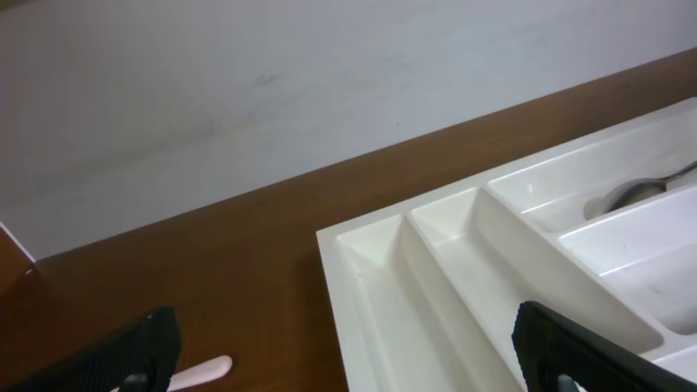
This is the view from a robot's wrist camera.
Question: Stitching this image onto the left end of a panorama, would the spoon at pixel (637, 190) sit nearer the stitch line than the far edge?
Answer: Yes.

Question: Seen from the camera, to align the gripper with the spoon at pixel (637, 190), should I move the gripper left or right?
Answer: Right.

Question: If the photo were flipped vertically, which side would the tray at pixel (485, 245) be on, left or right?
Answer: Right.

